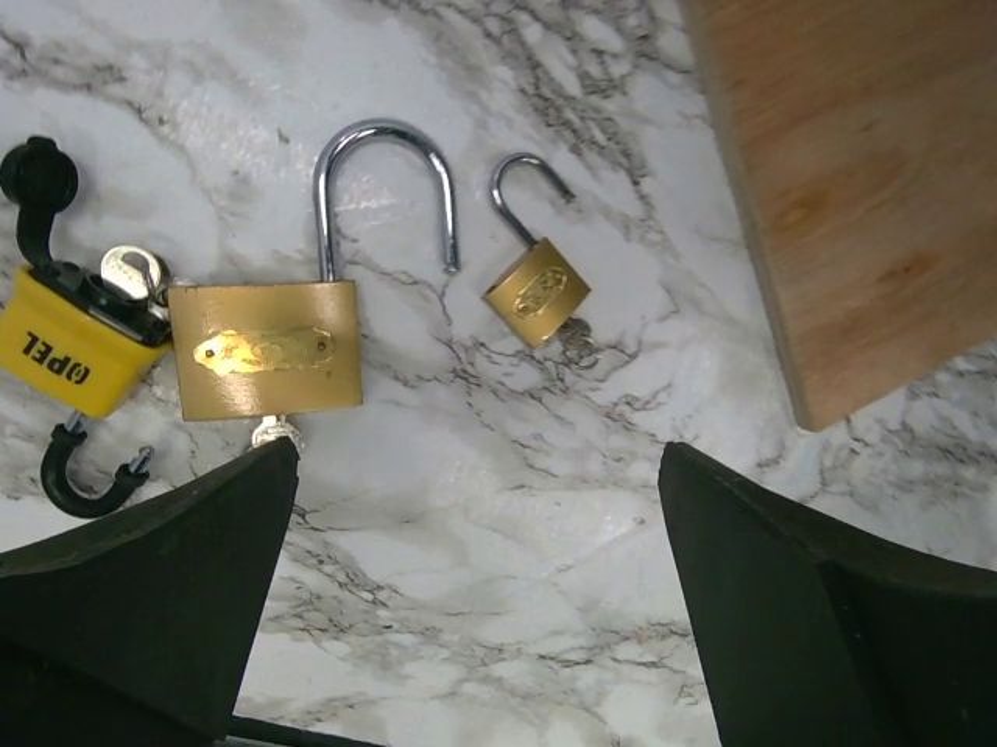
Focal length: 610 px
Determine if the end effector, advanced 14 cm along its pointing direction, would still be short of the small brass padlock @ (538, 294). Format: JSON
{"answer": false}
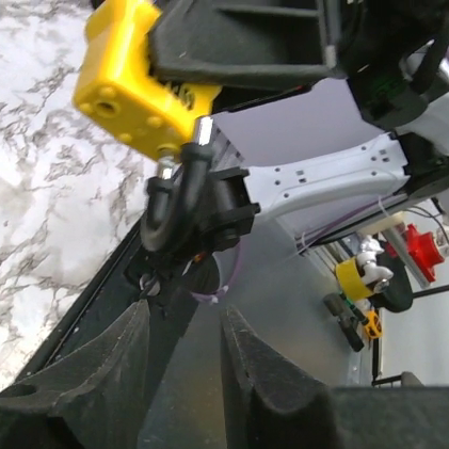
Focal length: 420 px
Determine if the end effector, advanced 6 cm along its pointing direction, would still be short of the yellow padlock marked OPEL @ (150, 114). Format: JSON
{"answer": false}
